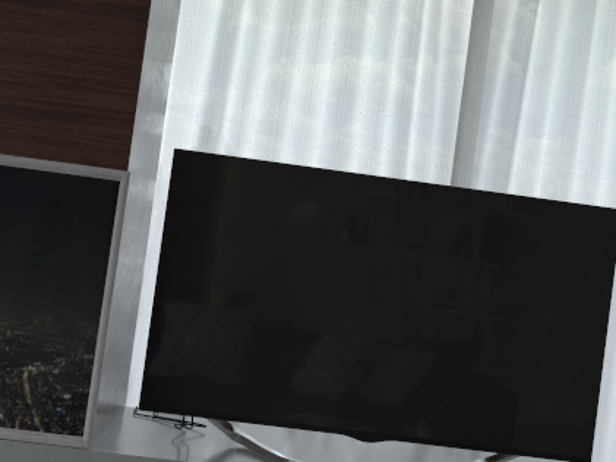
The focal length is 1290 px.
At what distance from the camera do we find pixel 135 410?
400 cm

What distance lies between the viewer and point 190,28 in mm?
4824

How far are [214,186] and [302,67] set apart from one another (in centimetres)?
150

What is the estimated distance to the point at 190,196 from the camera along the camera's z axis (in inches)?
137

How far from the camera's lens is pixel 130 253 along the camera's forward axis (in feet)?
12.0

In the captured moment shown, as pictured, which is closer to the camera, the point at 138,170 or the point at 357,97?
the point at 138,170

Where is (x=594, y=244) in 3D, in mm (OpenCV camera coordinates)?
(786, 38, 3501)

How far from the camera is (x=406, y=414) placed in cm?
348

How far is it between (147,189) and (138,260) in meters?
0.22

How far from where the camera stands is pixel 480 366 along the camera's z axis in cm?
349

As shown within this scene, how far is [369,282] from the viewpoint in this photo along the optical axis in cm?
348

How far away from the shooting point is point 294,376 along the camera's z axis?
3.47m

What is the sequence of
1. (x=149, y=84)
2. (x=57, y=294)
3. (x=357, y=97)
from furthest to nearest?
(x=357, y=97)
(x=149, y=84)
(x=57, y=294)

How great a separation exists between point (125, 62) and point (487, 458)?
4.85 feet

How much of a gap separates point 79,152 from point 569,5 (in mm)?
2325

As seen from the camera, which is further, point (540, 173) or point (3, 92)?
point (540, 173)

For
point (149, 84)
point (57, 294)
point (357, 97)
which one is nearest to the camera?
point (57, 294)

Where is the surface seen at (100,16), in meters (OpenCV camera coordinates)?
(-0.53, -0.55, 3.32)

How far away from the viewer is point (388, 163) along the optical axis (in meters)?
4.87

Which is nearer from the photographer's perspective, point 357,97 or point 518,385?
point 518,385

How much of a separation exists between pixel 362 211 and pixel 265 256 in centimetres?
29

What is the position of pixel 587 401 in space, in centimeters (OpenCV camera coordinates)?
(76, 46, 349)

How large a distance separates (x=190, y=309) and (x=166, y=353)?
0.44ft
